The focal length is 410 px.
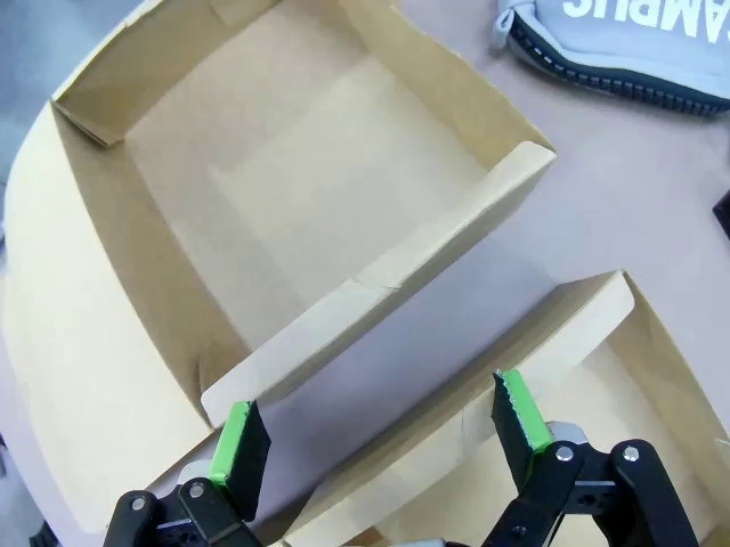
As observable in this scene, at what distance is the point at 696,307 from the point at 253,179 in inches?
12.20

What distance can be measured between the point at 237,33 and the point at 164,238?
0.17 m

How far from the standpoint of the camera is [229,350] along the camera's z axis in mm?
230

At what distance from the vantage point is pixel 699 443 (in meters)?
0.17

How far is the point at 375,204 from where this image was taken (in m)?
0.25

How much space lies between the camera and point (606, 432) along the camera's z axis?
0.21 meters

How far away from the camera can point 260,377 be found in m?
0.16

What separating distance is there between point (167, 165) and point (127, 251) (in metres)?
0.10

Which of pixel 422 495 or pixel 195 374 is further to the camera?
pixel 422 495

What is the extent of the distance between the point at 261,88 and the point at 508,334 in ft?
0.75

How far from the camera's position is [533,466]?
93mm

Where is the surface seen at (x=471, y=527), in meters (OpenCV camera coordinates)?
(0.067, 0.155, 0.222)

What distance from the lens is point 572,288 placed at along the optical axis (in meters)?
0.19

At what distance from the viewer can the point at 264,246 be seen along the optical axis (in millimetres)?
254

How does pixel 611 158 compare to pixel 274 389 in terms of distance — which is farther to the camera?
pixel 611 158

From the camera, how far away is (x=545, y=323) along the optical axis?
0.558ft

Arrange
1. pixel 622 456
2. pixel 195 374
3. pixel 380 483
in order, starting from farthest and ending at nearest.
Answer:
pixel 195 374 > pixel 380 483 > pixel 622 456

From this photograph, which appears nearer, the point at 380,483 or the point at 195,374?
the point at 380,483

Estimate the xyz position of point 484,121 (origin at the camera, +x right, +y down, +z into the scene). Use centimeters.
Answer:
(6.2, -8.2, 19.8)

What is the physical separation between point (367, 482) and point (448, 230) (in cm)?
10.1

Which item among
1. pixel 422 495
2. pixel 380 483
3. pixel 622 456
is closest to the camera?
pixel 622 456

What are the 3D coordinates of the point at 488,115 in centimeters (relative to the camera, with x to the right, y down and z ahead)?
(6.2, -8.2, 19.0)

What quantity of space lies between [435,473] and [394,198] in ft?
0.53
